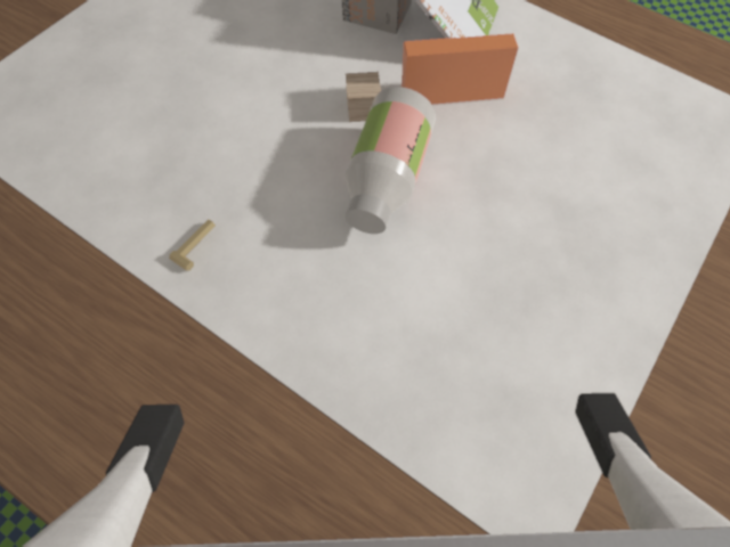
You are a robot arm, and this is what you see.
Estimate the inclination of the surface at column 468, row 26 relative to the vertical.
46°
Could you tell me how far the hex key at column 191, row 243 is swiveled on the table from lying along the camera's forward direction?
38°
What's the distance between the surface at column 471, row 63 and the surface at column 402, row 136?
98 mm
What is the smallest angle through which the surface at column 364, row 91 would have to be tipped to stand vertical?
88°
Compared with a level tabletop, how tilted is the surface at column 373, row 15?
90°
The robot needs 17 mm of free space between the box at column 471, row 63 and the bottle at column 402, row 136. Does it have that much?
yes
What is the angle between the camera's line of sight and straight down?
26°
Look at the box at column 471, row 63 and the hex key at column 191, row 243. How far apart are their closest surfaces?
186 mm
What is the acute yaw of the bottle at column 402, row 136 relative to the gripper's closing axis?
73°
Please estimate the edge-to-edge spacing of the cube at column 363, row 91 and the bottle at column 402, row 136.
7 mm
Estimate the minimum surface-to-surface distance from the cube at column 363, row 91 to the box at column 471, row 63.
20 mm
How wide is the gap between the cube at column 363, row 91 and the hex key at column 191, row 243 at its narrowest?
141 mm
